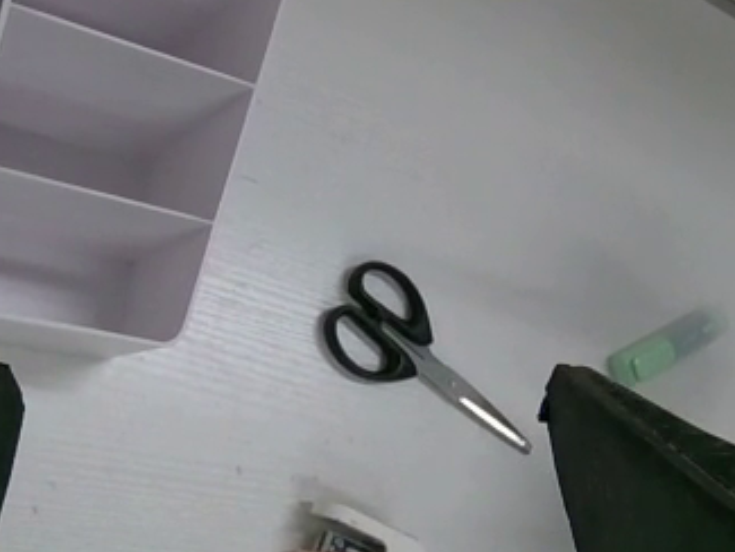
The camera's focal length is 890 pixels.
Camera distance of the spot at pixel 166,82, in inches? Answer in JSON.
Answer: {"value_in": 13}
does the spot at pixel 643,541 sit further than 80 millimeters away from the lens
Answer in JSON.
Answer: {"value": true}
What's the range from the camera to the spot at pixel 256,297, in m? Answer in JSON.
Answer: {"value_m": 0.45}
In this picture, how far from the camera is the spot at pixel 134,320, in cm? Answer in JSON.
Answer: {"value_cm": 39}
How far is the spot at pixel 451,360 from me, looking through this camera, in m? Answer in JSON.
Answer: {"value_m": 0.51}
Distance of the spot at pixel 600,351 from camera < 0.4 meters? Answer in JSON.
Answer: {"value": false}
